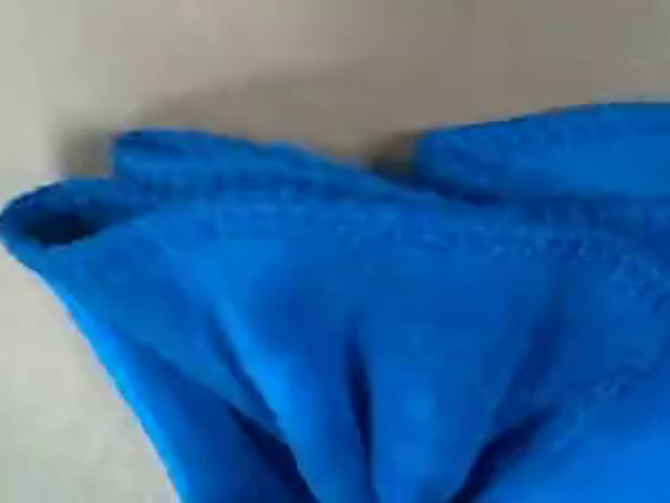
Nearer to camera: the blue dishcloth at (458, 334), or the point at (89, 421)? The blue dishcloth at (458, 334)
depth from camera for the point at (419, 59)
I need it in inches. 5.2 inches
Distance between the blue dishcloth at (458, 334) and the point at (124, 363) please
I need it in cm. 5.3 centimetres
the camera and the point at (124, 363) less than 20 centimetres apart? Yes
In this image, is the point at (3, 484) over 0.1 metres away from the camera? Yes
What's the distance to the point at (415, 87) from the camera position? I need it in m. 0.133 metres
